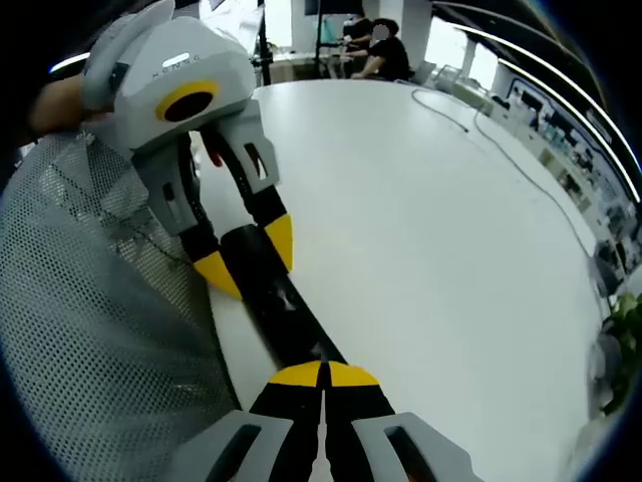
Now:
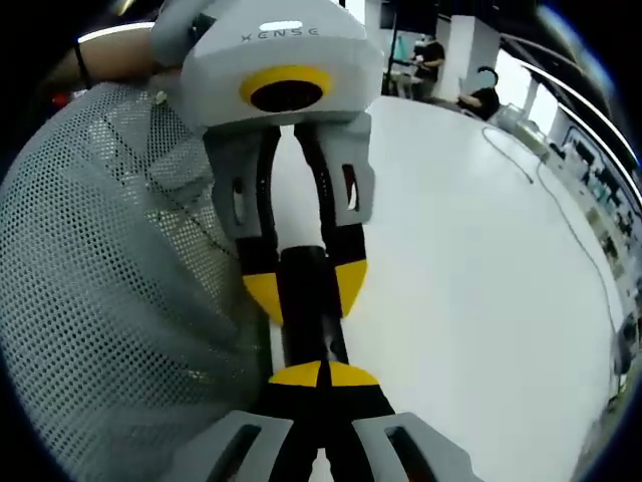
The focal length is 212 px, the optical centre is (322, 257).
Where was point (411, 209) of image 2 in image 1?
[341, 174]
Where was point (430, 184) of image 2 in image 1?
[359, 149]
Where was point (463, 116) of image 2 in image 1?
[395, 84]
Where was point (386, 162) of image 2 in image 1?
[314, 139]
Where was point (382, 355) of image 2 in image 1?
[334, 306]
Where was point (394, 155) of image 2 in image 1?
[321, 131]
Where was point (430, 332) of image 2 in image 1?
[377, 277]
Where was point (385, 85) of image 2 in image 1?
[315, 69]
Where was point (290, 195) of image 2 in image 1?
[228, 187]
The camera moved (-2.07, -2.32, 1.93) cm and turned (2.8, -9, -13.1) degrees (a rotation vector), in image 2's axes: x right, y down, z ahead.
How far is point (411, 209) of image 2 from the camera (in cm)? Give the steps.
In image 1: (341, 174)
Lens distortion: too large to triangulate
Depth by eye: about 23.2 cm
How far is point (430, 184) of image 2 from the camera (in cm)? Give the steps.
In image 1: (359, 149)
Lens distortion: too large to triangulate
Depth by eye: about 26.3 cm
